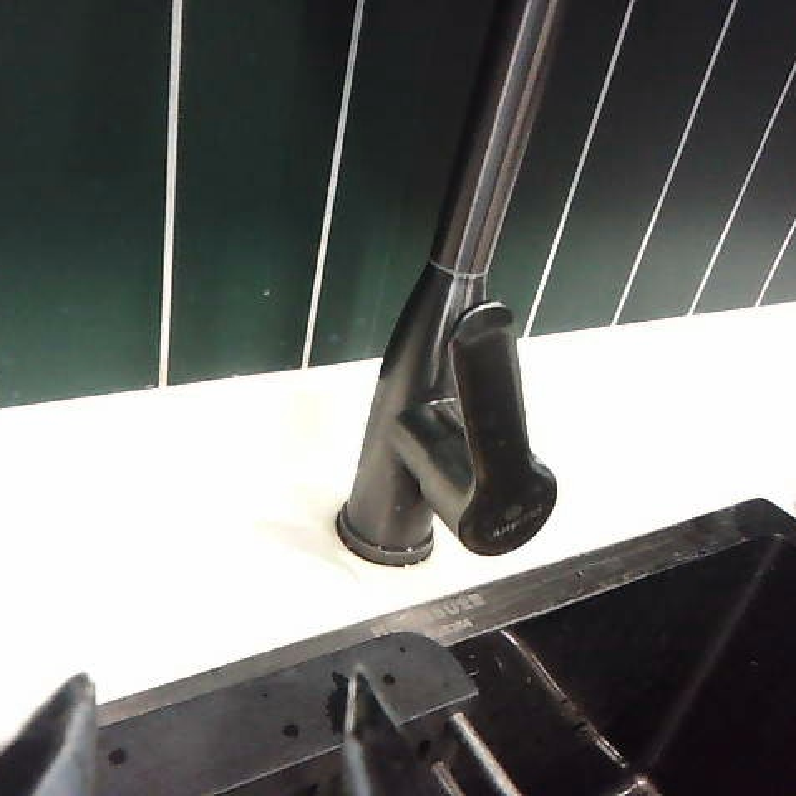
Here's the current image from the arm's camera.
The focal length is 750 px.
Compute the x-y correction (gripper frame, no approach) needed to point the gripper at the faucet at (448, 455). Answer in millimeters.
right by 68 mm, down by 83 mm
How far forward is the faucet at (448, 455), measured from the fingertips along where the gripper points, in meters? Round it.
about 0.18 m
